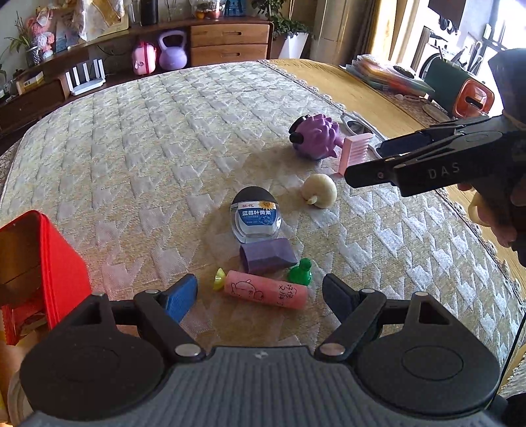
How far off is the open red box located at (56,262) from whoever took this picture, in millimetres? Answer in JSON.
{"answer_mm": 104}
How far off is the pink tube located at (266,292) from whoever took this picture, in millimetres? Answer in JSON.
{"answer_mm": 147}
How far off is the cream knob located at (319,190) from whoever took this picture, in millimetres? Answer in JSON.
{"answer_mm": 202}
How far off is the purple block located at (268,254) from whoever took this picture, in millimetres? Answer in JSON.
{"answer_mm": 163}
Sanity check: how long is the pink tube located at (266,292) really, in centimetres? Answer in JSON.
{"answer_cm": 5.9}
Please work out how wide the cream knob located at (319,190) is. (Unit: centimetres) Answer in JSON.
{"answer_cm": 3.1}
